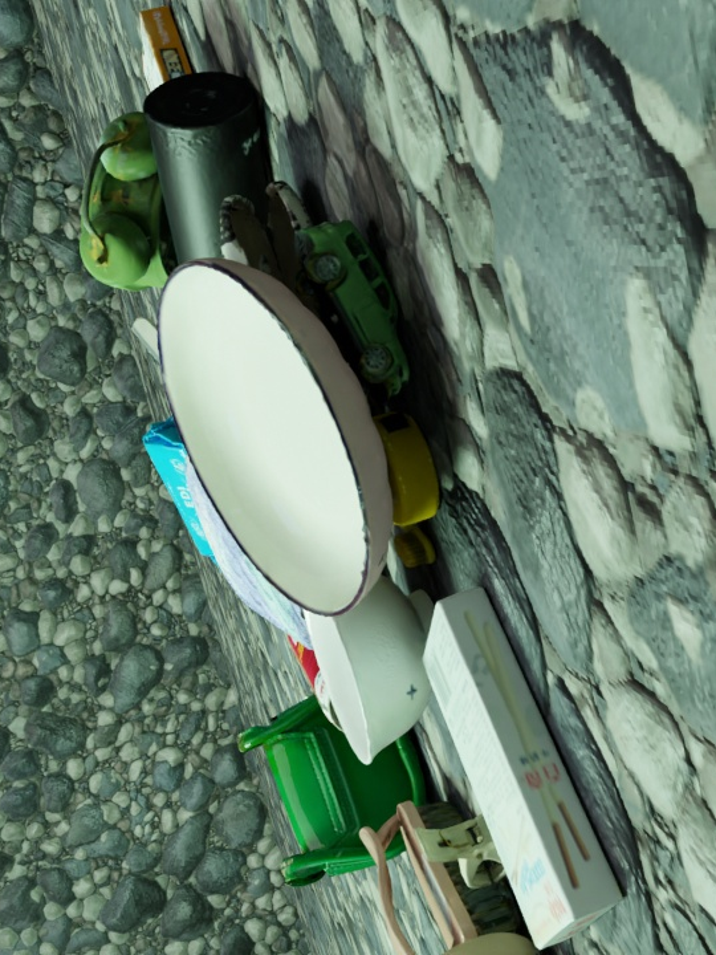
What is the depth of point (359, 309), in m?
0.566
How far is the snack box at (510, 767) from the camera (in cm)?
58.2
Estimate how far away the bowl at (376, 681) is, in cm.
70.0
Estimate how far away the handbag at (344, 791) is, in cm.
88.2
